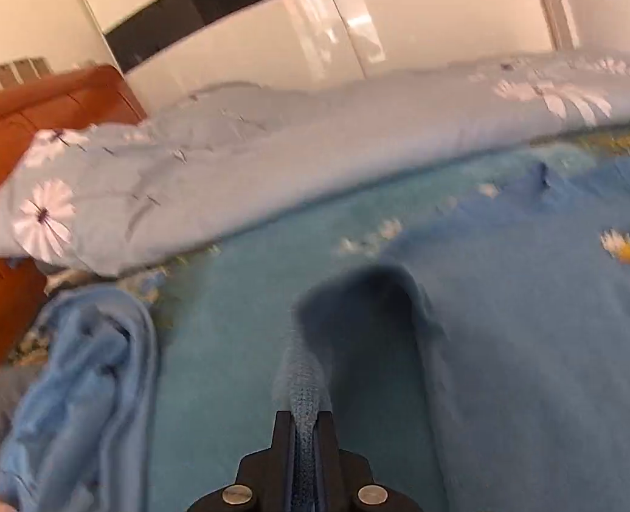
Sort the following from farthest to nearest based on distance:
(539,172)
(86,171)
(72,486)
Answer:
(86,171) → (539,172) → (72,486)

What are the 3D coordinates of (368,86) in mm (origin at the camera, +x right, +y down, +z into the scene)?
(175, -555, 1120)

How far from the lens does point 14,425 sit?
23.8 centimetres

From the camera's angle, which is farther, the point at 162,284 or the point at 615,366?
the point at 162,284

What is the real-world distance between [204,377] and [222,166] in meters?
0.52

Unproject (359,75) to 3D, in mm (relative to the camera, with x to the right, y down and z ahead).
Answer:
(213, -862, 1622)

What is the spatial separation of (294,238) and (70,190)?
1.544ft

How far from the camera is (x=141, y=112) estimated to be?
1.44 metres

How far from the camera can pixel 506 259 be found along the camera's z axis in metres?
0.29

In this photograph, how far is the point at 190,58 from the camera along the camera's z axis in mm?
1569

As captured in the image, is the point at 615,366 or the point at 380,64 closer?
the point at 615,366

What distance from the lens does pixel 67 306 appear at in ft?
1.54

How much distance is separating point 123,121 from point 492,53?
1.69 metres

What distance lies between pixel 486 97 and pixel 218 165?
533 millimetres

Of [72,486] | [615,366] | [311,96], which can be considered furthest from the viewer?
[311,96]

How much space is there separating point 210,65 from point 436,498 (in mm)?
1865

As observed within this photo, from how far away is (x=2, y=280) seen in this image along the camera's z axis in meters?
0.63

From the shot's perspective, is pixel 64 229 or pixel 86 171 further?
pixel 86 171

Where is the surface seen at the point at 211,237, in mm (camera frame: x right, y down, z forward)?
(-160, -32, 573)

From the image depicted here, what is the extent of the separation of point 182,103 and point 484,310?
1.31m

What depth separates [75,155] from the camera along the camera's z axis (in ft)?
2.20

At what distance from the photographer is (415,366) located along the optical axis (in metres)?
0.24

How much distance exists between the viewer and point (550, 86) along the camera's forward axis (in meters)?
0.55
